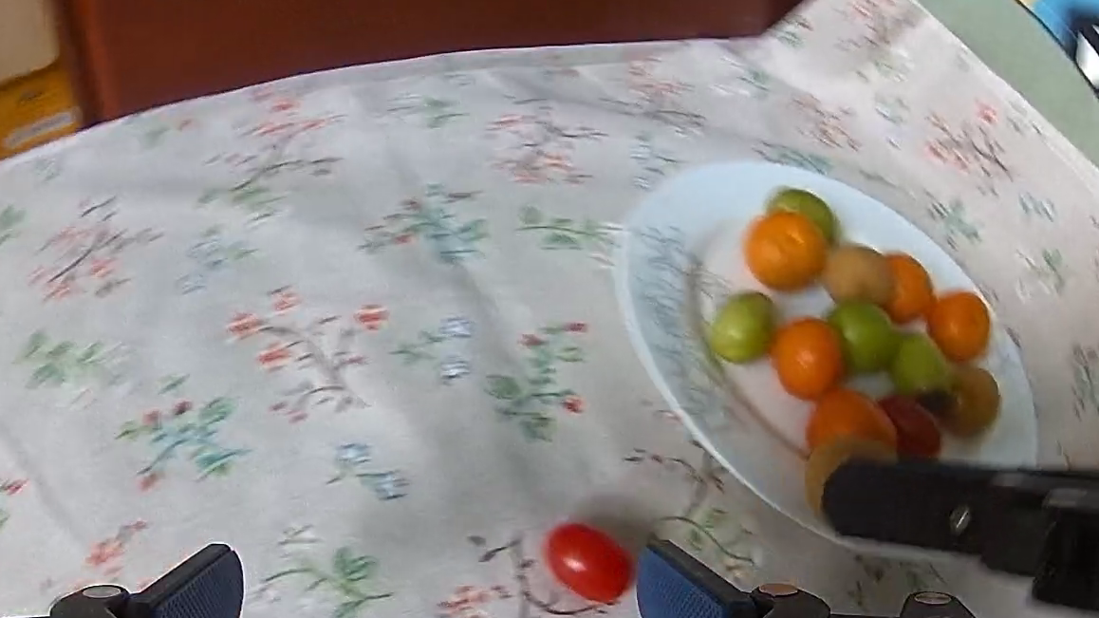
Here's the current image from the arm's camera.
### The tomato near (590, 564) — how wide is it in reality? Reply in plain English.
That'd be about 1.8 centimeters.

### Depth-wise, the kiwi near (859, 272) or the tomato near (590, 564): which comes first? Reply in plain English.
Going with the tomato.

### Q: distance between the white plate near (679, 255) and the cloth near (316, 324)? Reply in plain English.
I'd say 14.6 centimeters.

